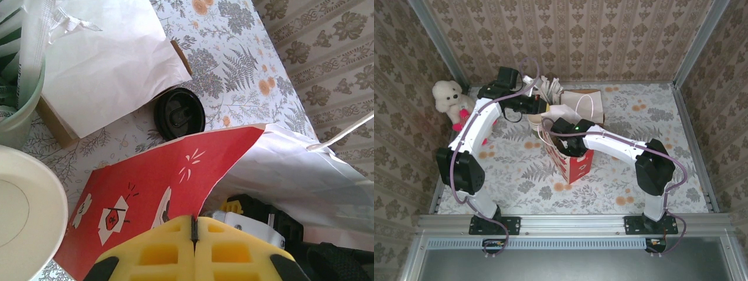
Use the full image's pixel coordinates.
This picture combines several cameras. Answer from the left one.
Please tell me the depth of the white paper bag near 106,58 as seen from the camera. 314 mm or so.
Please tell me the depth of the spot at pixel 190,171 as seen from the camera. 118 mm or so.
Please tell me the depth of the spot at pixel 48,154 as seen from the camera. 293 mm or so.
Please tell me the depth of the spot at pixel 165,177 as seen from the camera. 138 mm or so.
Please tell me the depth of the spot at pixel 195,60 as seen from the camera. 471 mm or so.
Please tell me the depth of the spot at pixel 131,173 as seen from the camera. 187 mm or so.
